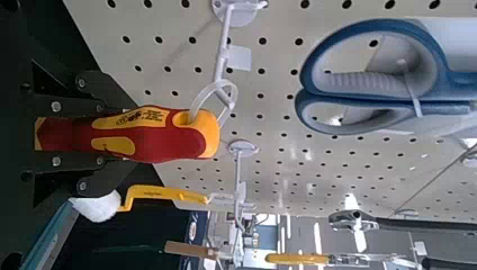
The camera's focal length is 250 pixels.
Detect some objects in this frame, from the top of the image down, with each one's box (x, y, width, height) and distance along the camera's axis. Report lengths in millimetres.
blue handled scissors: [295, 19, 182, 116]; 111 mm
metal pegboard hook: [397, 58, 26, 59]; 113 mm
metal pegboard hook: [227, 140, 33, 92]; 306 mm
yellow handled tool: [117, 184, 91, 28]; 277 mm
yellow handled brush: [70, 184, 185, 39]; 270 mm

